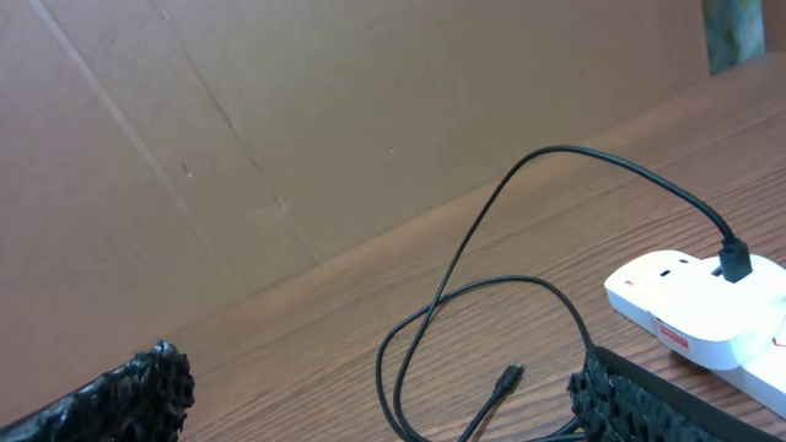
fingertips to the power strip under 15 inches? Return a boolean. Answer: True
